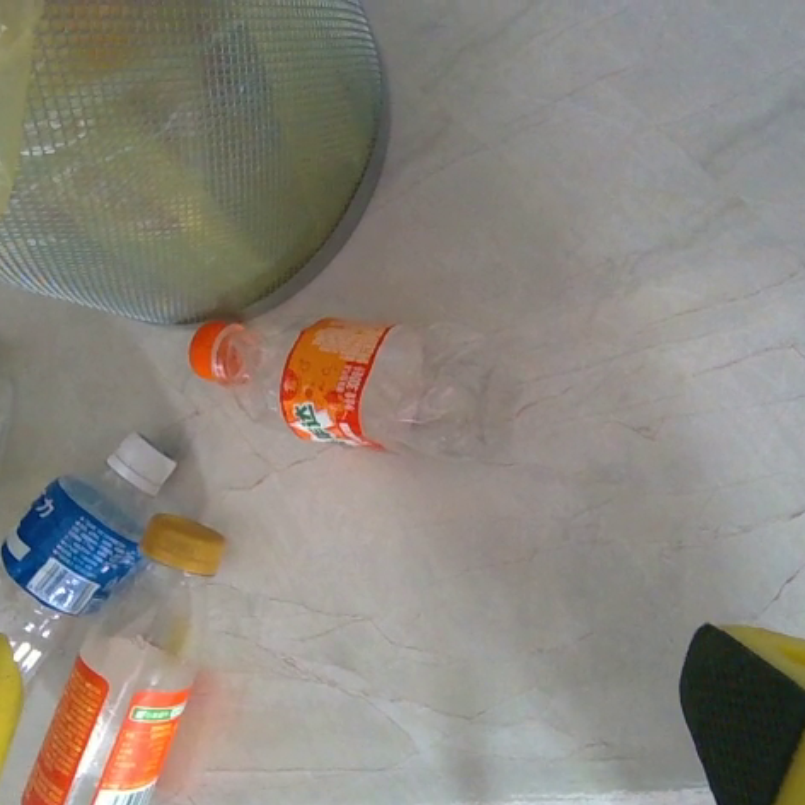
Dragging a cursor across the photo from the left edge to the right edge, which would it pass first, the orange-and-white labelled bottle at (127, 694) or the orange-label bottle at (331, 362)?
the orange-and-white labelled bottle

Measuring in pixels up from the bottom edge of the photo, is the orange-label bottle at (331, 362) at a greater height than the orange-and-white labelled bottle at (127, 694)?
yes

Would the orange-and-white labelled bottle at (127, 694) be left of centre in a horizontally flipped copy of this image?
no

